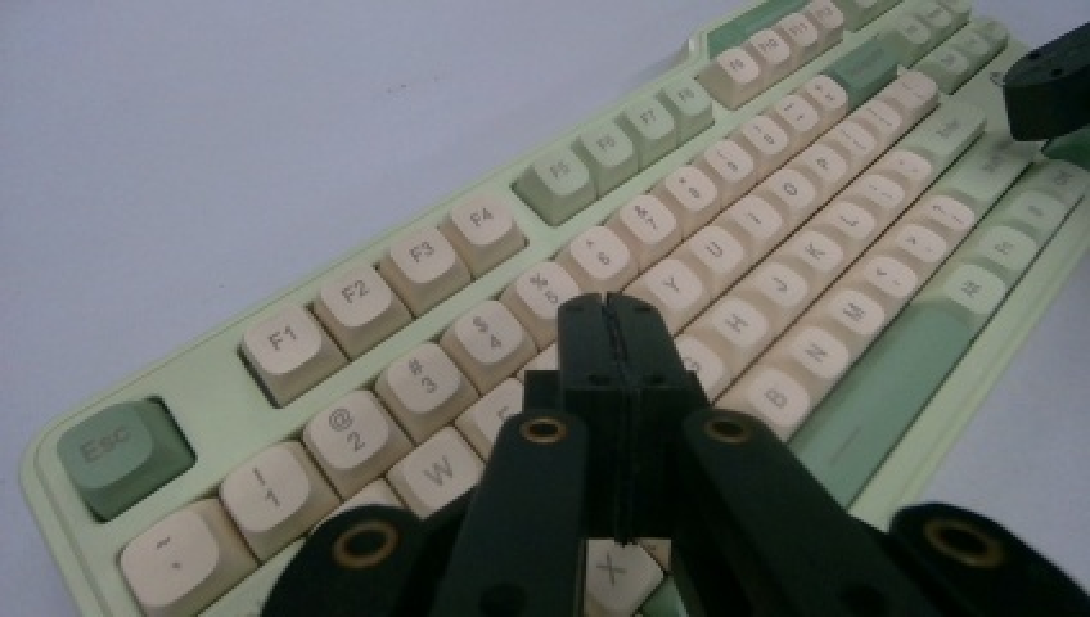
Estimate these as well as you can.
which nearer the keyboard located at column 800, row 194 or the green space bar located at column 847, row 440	The green space bar.
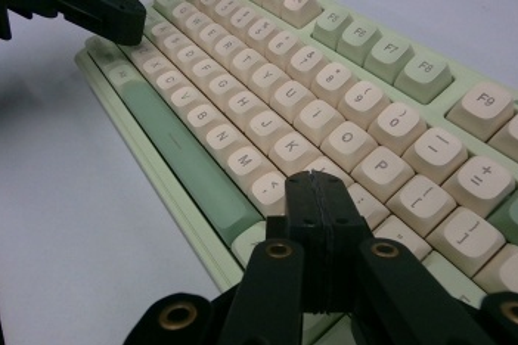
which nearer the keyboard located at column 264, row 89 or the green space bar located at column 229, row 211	The green space bar.
